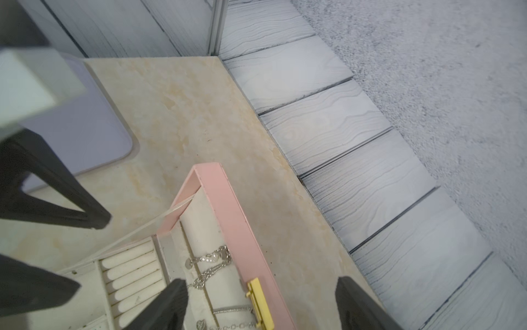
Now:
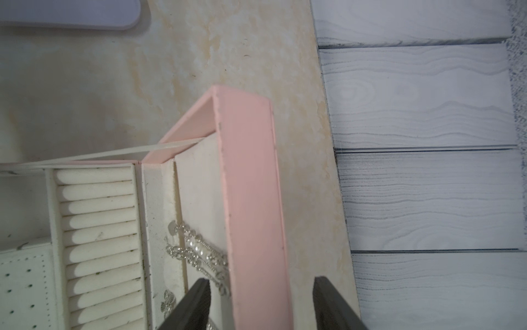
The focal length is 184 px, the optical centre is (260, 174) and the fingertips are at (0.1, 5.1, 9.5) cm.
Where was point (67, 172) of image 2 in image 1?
[108, 259]
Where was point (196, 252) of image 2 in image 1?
[208, 269]
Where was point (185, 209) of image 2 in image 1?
[194, 248]
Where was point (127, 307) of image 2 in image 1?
out of view
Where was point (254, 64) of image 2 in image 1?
[216, 143]
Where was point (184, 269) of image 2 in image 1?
[206, 294]
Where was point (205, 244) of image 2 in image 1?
[210, 255]
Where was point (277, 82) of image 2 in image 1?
[236, 148]
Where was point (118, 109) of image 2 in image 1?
[129, 209]
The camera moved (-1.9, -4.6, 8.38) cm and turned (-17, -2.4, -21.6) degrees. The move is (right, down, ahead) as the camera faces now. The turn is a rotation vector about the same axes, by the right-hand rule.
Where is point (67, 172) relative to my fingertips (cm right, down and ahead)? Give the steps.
Match in image 1: (108, 259)
Lens distortion: small
Corrected for the turn = (108, 259) rotated by (17, 2.4, 21.6) degrees = (117, 145)
Shift in x = 117 − 67 = 50 px
Pixels from centre = 117 − 260 = -143 px
Depth = (focal length × move right − pixels from centre × move ahead) / shift = (184 × (-1.9) − (-143) × 8.38) / 50 = (-349.6 − (-1198.34)) / 50 = 848.74 / 50 = 17.0 cm
Right of the camera = (x − centre x) × depth / focal length = (67 − 260) × 17.0 / 184 = -17.8 cm
Down from the camera = (y − centre y) × depth / focal length = (172 − 174) × 17.0 / 184 = -0.2 cm
From the fingertips = (right, down, depth) − fingertips = (-17.8, -0.2, 17.0) − (0.1, 5.1, 9.5) = (-17.9, -5.3, 7.5) cm
Would the fingertips close on that exact spot? no
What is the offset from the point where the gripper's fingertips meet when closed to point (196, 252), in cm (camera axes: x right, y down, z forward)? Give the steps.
Match in image 1: (208, 269)
Lens distortion: small
Corrected for the turn = (208, 269) rotated by (17, 2.4, 21.6) degrees = (201, 187)
Shift in y = 187 − 252 = -65 px
Pixels from centre = 187 − 174 = 13 px
Depth = (focal length × move down − pixels from centre × move ahead) / shift = (184 × (-4.6) − 13 × 8.38) / (-65) = (-846.4 − 108.94) / (-65) = -955.34 / (-65) = 14.7 cm
Right of the camera ≈ -5.1 cm
Down from the camera ≈ 5.8 cm
From the fingertips = (right, down, depth) − fingertips = (-5.1, 5.8, 14.7) − (0.1, 5.1, 9.5) = (-5.2, 0.7, 5.2) cm
Would the fingertips close on that exact spot? no
